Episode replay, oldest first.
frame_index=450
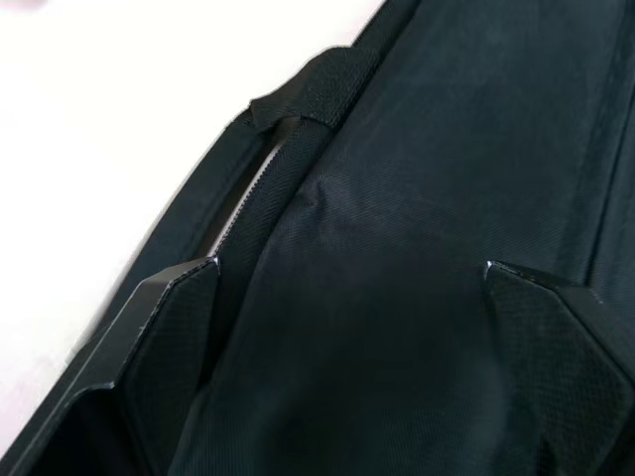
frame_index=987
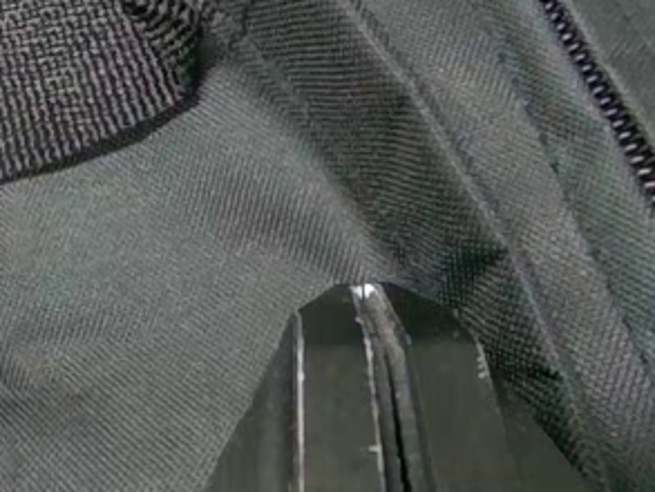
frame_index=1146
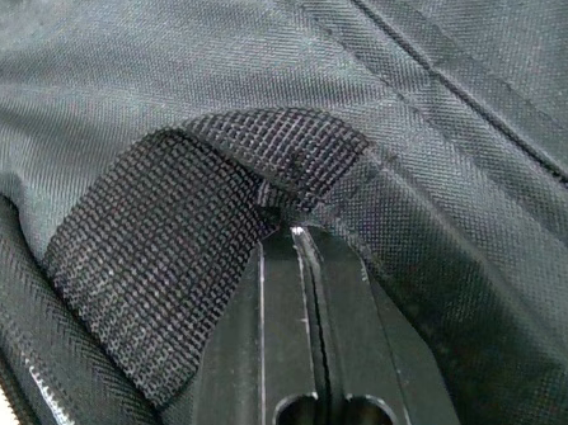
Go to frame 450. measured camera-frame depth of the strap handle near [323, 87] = 12 cm
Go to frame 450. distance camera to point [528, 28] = 14 cm
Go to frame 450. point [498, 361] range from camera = 10 cm
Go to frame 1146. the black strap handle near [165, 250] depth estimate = 10 cm
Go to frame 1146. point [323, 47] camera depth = 10 cm
